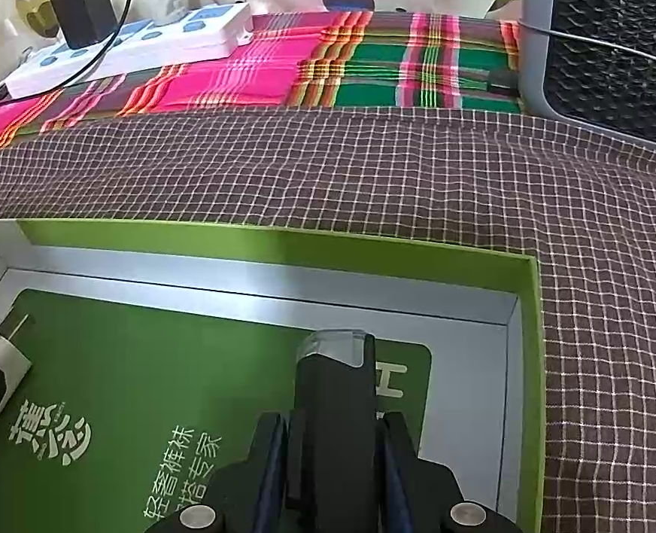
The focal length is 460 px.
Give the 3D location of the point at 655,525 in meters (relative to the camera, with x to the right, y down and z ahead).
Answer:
(0.100, 0.075, 0.097)

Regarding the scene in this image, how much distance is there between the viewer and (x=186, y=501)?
4.64 inches

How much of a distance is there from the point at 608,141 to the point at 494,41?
15.8 cm

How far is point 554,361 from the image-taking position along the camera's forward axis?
14.0 centimetres

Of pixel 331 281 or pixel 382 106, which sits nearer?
pixel 331 281

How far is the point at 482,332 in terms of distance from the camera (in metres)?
0.144

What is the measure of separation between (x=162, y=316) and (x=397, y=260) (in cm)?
9.0

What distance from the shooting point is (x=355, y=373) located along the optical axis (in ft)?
0.376

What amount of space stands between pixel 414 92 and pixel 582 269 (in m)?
0.152

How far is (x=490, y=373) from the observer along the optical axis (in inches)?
5.33

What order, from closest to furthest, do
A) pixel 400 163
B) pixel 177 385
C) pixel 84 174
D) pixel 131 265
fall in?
pixel 177 385
pixel 131 265
pixel 400 163
pixel 84 174

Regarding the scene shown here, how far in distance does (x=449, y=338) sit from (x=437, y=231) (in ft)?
0.176

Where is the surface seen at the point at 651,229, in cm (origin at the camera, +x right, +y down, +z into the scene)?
(15.2, -2.1, 17.9)

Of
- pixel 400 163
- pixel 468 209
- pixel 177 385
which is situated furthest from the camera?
pixel 400 163

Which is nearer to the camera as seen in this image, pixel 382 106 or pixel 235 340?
pixel 235 340

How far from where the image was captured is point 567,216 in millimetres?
184

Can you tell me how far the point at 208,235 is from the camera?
0.482 feet

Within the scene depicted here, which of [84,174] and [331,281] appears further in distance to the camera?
[84,174]

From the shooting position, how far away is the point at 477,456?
0.119 metres

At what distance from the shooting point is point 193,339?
156 mm

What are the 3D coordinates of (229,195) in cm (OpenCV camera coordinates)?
(-4.5, -3.3, 20.9)

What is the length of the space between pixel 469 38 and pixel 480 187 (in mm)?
194

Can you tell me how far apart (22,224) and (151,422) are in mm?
106
